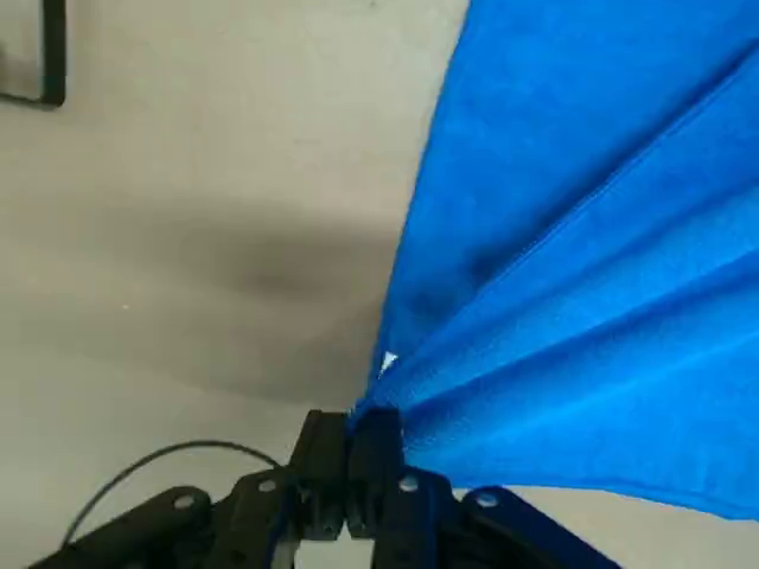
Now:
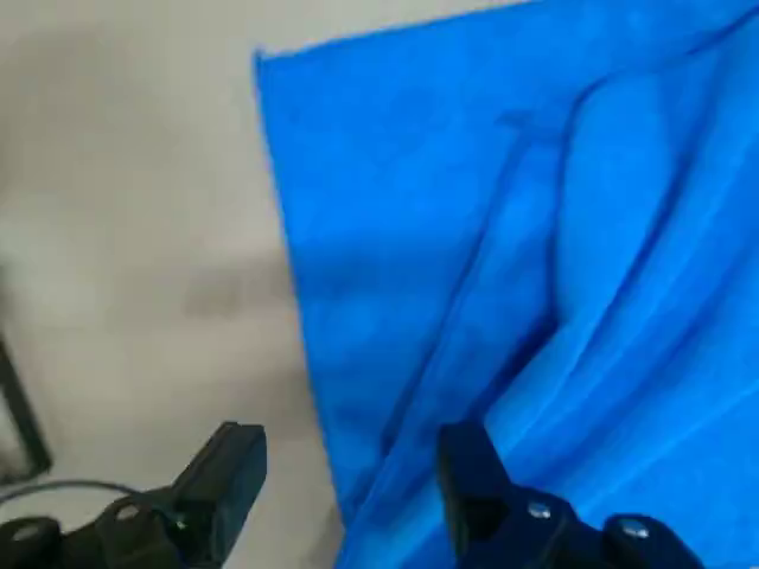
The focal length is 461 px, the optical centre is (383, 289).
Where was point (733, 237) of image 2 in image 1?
out of view
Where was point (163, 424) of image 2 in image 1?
[222, 111]
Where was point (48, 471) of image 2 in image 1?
[53, 111]
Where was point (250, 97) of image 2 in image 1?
out of view
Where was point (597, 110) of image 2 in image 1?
out of view
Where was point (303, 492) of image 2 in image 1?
[347, 263]
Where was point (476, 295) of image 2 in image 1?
[646, 106]
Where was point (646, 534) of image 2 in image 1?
on the gripper
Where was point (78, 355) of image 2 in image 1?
out of view
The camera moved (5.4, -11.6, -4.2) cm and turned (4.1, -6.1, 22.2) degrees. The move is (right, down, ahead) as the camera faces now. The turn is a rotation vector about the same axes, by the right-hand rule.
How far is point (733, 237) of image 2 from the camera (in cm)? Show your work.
Match in image 1: out of view, so can't triangulate
Depth by eye ≈ 23.9 cm
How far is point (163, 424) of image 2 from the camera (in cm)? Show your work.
Match in image 1: (222, 111)
Lens distortion: small
Without the rotation = (222, 111) rotated by (-4.1, 6.1, -22.2) degrees = (231, 213)
Disparity in y = 213 - 424 = -211 px
Pixels from centre = 213 - 289 = -76 px
Depth = (focal length · move down - pixels from centre · move ahead) / disparity = (461 · (-11.6) - (-76) · (-4.2)) / (-211) = (-5347.6 - 319.2) / (-211) = -5666.8 / (-211) = 26.9 cm
